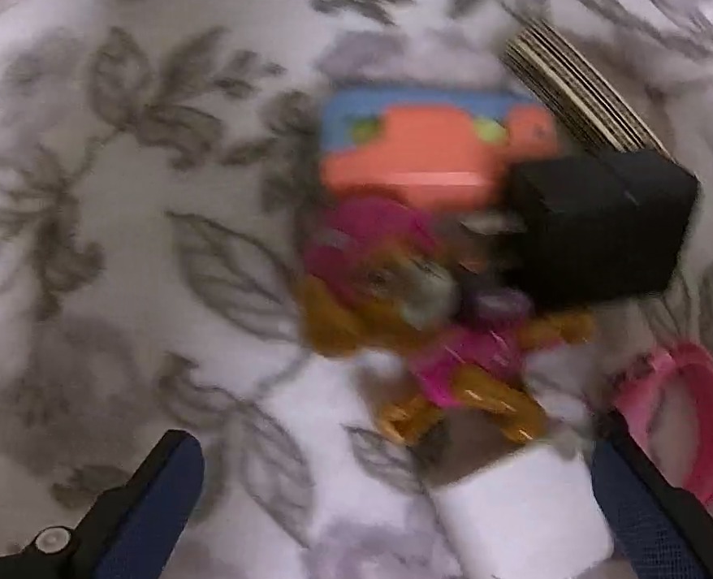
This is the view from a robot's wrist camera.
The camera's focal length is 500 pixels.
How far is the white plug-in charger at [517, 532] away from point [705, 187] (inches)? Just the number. 5.7
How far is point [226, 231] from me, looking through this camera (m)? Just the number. 0.149
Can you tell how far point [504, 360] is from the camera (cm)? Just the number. 12.2
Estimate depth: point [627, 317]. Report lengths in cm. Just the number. 14.7
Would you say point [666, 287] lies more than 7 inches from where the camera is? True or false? False
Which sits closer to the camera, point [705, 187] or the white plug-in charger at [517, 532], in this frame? white plug-in charger at [517, 532]
